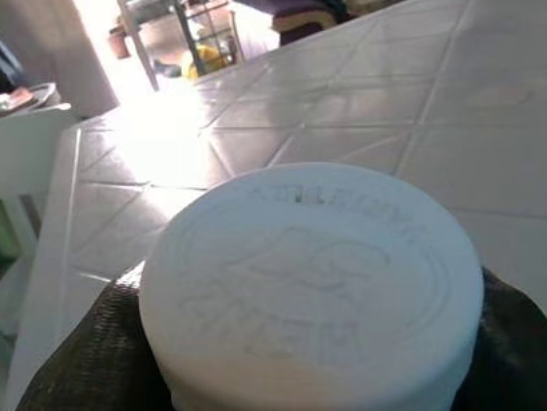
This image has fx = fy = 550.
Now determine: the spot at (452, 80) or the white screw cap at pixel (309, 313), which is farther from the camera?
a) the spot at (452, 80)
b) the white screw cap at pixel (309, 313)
a)
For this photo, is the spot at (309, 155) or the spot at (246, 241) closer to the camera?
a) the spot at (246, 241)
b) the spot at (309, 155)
a)
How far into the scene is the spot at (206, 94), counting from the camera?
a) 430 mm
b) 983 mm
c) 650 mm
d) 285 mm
c)
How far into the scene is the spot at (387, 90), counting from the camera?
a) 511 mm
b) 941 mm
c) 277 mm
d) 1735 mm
a)
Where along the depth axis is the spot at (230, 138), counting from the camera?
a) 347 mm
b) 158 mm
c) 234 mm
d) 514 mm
d)
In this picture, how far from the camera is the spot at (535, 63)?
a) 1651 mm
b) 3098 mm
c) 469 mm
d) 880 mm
c)
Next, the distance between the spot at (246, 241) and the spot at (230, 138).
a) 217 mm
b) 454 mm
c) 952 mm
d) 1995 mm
b)
